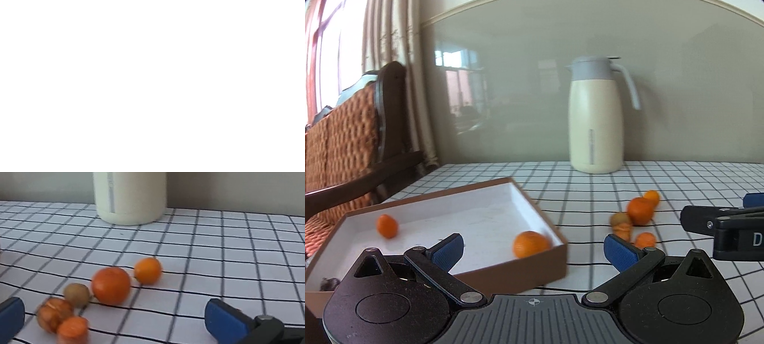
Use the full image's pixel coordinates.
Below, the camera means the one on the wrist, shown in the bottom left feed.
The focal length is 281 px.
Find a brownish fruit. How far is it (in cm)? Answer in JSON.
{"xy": [77, 295], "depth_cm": 28.3}
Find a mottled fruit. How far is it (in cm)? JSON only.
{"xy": [55, 314], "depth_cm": 24.3}
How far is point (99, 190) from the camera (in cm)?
48.9
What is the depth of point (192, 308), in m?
0.28
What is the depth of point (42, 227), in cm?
51.5
